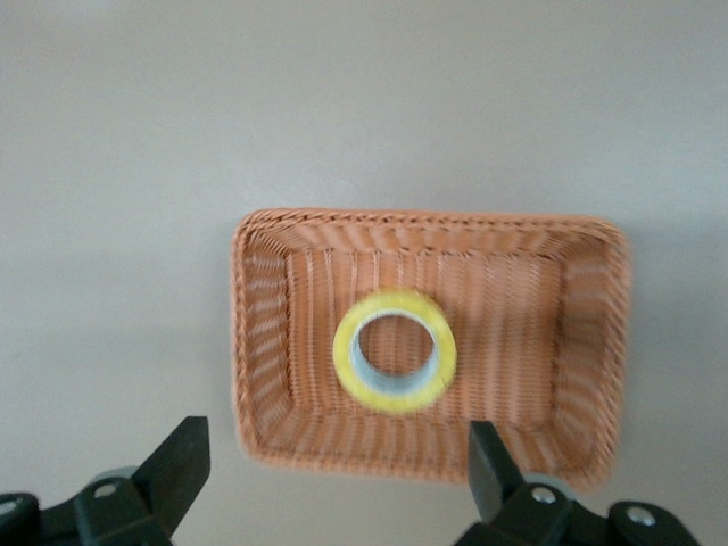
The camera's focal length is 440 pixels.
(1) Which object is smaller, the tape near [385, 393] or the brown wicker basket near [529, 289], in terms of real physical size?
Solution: tape
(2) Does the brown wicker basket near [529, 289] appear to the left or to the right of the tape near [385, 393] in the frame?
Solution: right
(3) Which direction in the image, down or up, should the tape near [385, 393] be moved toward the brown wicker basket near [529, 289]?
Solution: up
